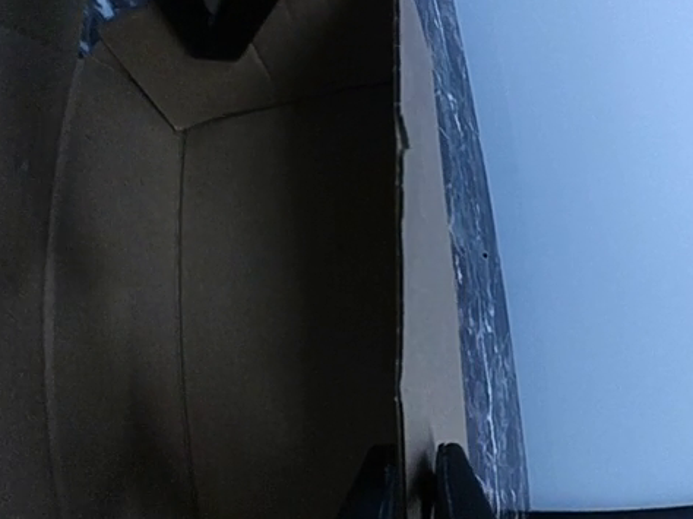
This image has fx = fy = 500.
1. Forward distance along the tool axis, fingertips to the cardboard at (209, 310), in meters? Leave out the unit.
0.061
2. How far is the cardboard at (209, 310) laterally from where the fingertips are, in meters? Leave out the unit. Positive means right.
-0.068
